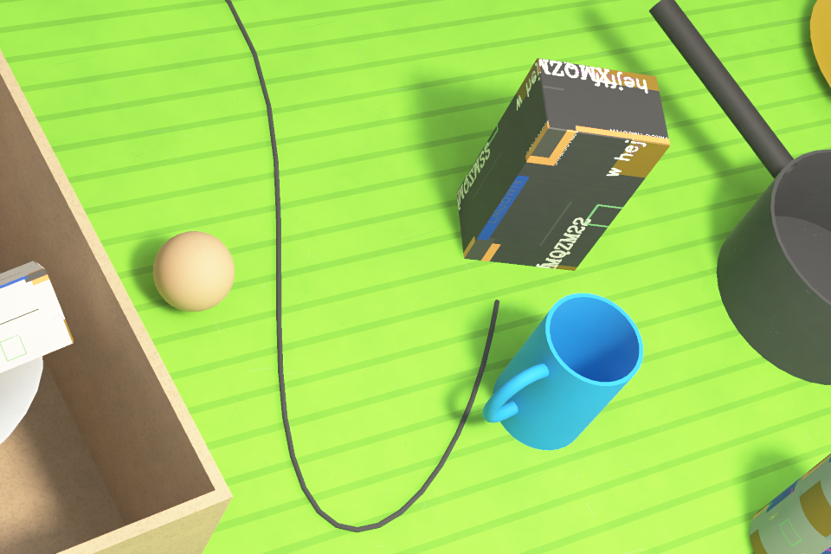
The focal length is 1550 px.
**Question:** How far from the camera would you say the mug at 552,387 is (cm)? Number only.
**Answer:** 107.0

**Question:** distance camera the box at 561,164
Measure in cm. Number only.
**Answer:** 110.4

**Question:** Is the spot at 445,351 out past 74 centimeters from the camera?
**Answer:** yes

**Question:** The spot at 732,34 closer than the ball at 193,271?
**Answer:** no

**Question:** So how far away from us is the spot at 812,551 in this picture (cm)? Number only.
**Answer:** 109.5

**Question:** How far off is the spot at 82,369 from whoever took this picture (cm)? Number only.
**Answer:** 97.9

